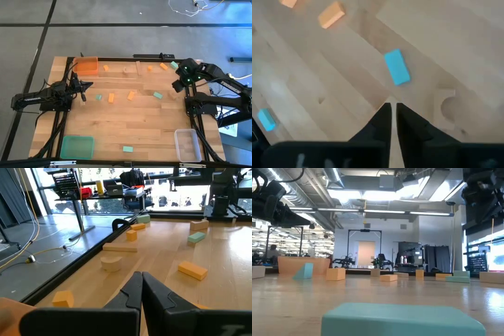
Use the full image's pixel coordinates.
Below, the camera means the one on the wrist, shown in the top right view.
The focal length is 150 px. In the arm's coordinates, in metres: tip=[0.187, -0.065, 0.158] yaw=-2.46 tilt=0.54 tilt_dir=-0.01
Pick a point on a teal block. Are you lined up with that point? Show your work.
Teal block: at (396, 67)
Spot straight below the gripper: (425, 92)
Offset right in the picture ≈ -0.049 m
Offset up in the picture ≈ 0.043 m
Picture right, in the arm's axes = (cos(yaw), sin(yaw)) = (cos(-2.46), sin(-2.46)) = (-0.777, -0.630)
Picture up, in the arm's axes = (-sin(yaw), cos(yaw)) = (0.630, -0.777)
Move = offset right × picture right + offset up × picture up = -0.049 × (-0.777, -0.630) + 0.043 × (0.630, -0.777) = (0.065, -0.003) m
Goal = tip + move = (0.187, -0.065) + (0.065, -0.003) = (0.252, -0.068) m
Distance to move = √(0.065² + (-0.003)²) = 0.065 m
Lined up (within 0.02 m)? 0.065 ≥ 0.02, so no
